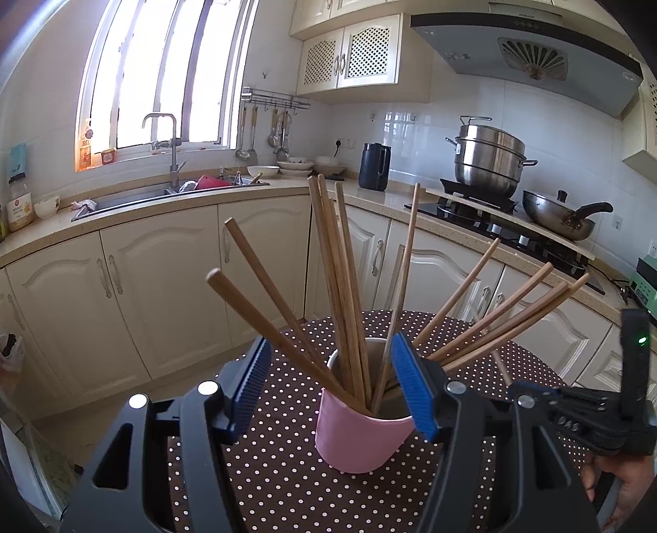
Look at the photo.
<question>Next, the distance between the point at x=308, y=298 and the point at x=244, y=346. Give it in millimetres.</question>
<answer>It's about 412 mm.</answer>
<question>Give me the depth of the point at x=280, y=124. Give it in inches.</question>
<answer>53.4 in, roughly.</answer>
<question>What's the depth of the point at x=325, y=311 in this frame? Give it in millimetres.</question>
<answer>1225 mm or so.</answer>
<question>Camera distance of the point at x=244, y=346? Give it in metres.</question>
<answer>It's about 1.108 m away.</answer>
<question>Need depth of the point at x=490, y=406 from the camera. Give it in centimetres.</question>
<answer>About 6.5 cm from the camera.</answer>
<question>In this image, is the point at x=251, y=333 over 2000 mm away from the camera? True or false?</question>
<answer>false</answer>
